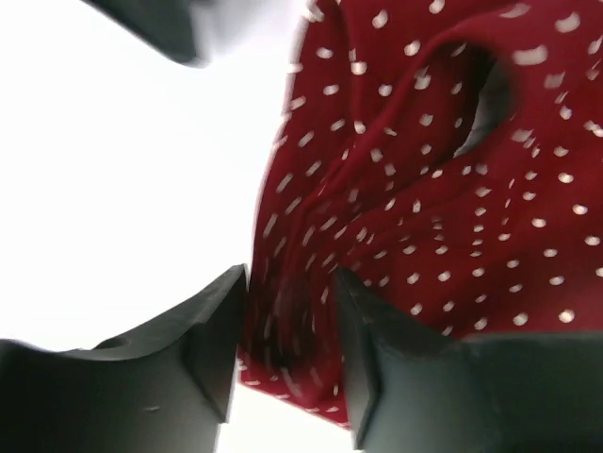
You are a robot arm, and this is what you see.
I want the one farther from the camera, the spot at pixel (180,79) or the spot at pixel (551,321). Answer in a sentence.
It would be the spot at pixel (180,79).
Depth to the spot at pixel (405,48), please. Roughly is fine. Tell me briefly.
5 in, roughly.
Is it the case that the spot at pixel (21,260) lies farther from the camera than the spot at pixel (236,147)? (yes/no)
yes
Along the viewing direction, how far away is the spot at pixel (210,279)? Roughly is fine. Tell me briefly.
9 in from the camera.
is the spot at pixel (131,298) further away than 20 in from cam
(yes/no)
no
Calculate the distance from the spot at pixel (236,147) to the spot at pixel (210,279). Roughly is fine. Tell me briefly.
About 3 in.
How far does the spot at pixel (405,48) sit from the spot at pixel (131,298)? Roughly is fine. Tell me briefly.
Approximately 9 in.
